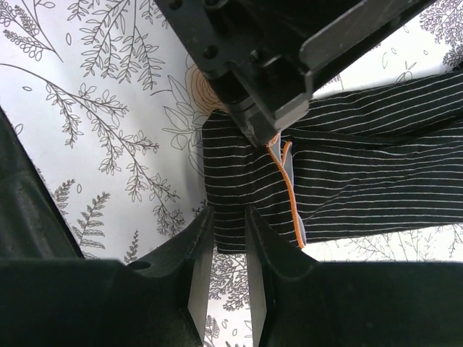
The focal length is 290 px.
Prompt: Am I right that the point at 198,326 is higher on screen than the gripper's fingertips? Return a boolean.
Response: false

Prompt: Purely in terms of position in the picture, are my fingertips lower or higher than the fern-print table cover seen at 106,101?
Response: lower

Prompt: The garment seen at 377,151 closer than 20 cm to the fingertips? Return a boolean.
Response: true

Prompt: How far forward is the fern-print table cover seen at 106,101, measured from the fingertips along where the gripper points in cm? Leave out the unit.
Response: 5.0

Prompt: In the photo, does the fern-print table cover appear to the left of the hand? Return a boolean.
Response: true

